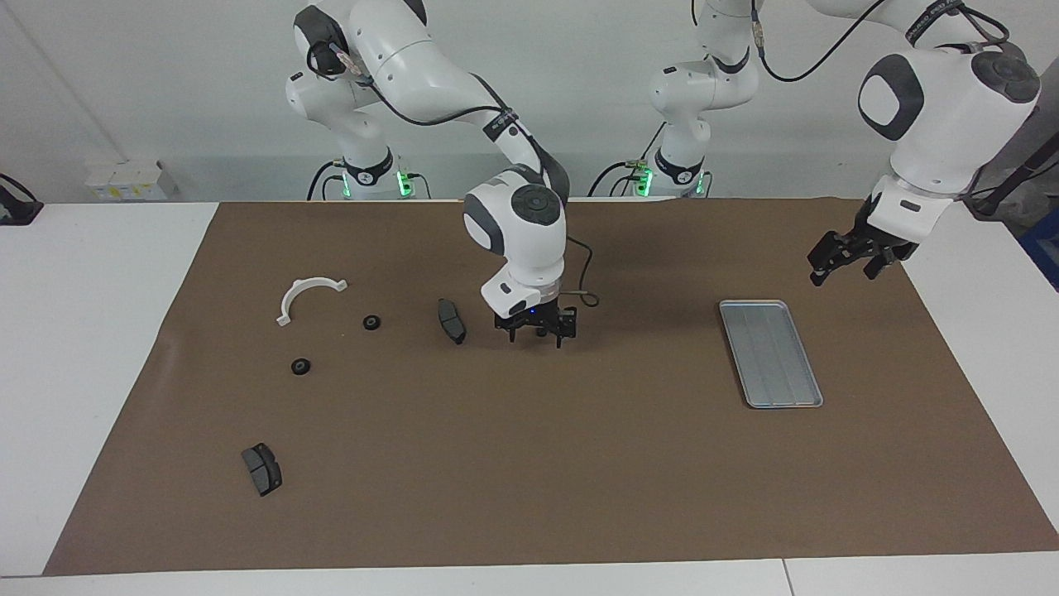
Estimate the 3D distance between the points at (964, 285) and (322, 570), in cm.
139.8
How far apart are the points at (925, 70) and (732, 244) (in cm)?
60.8
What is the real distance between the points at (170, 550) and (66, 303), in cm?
60.4
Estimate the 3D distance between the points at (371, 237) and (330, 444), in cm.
48.6
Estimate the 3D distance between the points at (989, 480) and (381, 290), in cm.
116.9
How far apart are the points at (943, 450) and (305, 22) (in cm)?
128.2
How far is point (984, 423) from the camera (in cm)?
93.1
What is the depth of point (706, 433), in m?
0.907
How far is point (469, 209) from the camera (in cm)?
75.8
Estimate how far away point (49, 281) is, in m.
1.072
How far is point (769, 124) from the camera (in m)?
1.851
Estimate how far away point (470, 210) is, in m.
0.758
